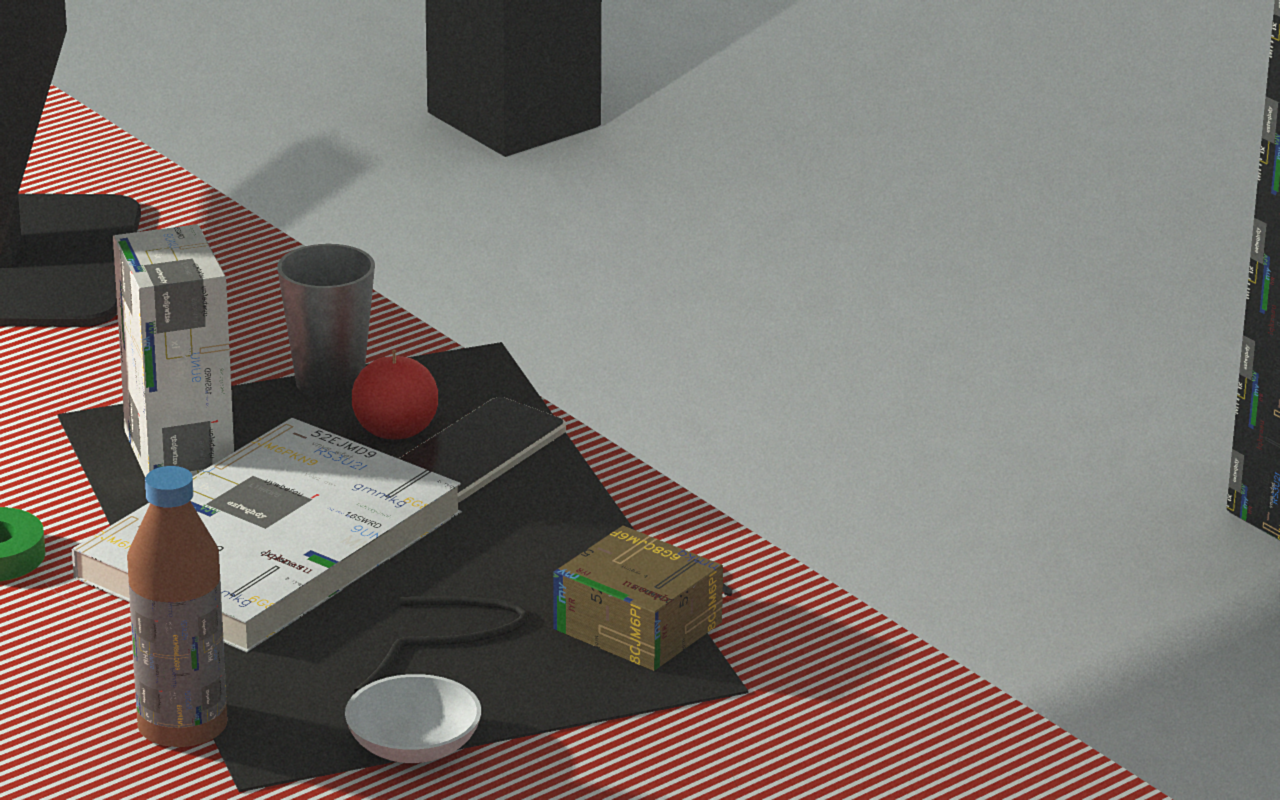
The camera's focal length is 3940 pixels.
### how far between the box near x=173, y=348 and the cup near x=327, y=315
around 0.16 metres

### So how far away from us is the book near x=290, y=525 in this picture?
around 2.76 metres

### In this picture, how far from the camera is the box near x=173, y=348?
around 2.81 metres

